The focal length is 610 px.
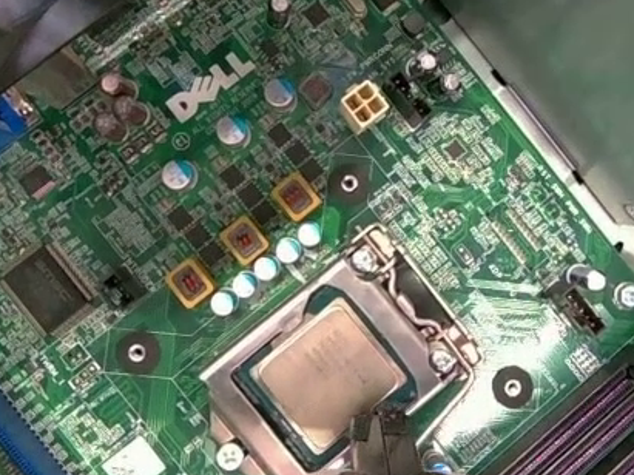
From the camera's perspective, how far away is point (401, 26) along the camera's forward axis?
17.4 centimetres

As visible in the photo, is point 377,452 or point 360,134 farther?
point 360,134

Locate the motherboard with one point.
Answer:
(468, 241)

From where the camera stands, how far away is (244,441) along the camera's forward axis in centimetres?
17.1

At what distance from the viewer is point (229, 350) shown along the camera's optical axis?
169 millimetres

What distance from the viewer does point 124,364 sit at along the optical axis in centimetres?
17.3

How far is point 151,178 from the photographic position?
17.3cm

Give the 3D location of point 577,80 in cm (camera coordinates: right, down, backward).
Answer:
(6.6, -4.0, -15.0)

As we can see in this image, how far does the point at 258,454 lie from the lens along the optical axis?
0.560 ft

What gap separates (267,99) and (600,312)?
11.5cm

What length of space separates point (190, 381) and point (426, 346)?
0.218ft

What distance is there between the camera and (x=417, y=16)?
171mm

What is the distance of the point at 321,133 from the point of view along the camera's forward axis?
17.5cm

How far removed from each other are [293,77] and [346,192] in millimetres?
36

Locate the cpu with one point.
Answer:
(321, 375)

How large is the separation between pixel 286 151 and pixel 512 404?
0.321 feet

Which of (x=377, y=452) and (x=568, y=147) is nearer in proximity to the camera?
(x=377, y=452)

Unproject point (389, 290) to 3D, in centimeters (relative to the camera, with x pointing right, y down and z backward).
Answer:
(2.0, 1.5, -17.2)
